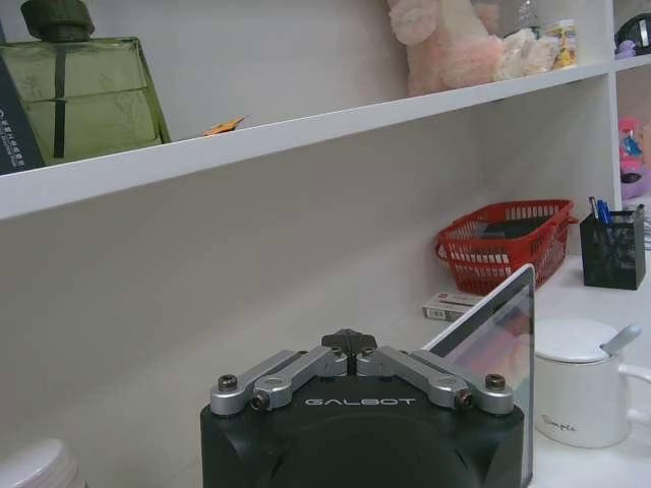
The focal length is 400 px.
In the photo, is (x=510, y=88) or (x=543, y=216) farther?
(x=543, y=216)

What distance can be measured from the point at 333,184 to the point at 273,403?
0.489 meters

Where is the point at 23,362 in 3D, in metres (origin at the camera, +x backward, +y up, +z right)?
(-0.368, -0.106, -0.281)

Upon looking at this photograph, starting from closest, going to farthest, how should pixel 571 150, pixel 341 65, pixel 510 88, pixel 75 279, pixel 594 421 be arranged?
pixel 594 421
pixel 75 279
pixel 510 88
pixel 341 65
pixel 571 150

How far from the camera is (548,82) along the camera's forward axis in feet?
1.654

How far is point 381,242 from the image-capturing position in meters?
0.676

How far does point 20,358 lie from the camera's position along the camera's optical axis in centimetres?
36.7

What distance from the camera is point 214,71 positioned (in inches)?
18.61

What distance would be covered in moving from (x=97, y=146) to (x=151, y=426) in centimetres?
31.4

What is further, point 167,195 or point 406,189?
point 406,189

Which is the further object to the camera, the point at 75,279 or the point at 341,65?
the point at 341,65

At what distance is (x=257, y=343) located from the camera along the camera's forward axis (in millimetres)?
530

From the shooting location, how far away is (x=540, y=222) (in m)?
0.775

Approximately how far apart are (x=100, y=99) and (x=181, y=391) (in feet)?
1.075

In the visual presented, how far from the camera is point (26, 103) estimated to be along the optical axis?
266mm

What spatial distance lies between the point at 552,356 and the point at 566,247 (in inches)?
20.78

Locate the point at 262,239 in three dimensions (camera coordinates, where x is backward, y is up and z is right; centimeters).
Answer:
(-52.8, 1.2, -8.4)

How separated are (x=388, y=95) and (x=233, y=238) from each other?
1.202 ft

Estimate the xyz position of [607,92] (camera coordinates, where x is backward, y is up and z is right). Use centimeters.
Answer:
(-66.9, 26.3, 47.2)

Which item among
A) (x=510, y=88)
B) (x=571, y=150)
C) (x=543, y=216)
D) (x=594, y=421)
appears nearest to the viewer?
(x=594, y=421)

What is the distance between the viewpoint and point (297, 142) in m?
0.264

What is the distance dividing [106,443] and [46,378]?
95 mm

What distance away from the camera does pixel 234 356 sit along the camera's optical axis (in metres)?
0.509
